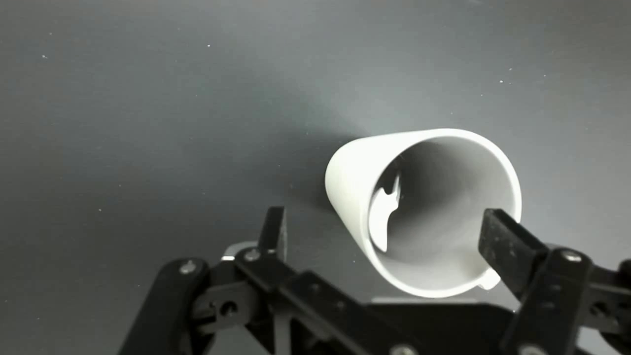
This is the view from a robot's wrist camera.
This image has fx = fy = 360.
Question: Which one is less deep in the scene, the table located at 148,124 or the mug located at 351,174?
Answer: The mug

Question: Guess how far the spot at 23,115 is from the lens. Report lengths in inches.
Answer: 9.9 inches

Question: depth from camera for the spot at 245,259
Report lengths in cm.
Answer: 11.3 centimeters

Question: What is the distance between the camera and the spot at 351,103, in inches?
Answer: 11.5 inches

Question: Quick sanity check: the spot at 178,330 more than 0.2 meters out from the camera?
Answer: No

